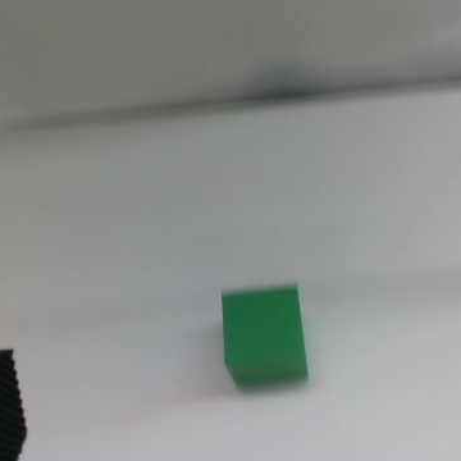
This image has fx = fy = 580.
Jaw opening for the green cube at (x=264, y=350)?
5 centimeters

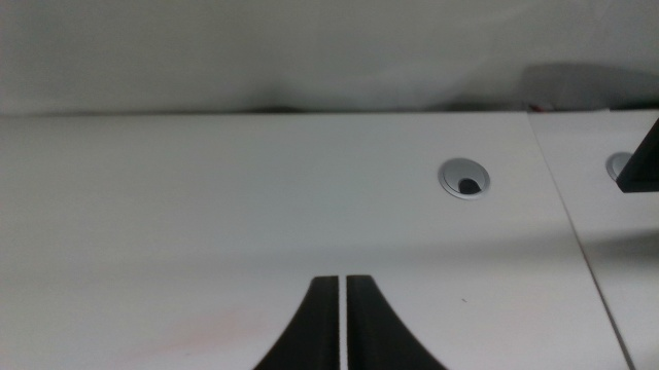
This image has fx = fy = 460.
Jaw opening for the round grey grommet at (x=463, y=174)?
5 centimeters

